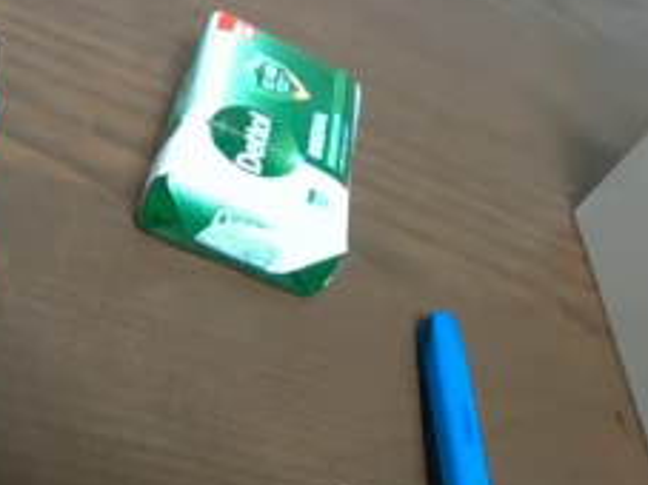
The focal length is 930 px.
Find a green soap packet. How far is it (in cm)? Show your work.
Location: (249, 184)
Edges: (172, 117), (349, 189)
Size in pixels = sqrt((349 - 172)**2 + (189 - 117)**2) = 191 px
True size ~ 5.5 cm
Distance = focal length * true size / size in pixels = 930 * 5.5 / 191 = 26.8 cm
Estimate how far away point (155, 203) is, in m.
0.255
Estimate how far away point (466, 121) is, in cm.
38.5
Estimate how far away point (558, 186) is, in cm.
38.7
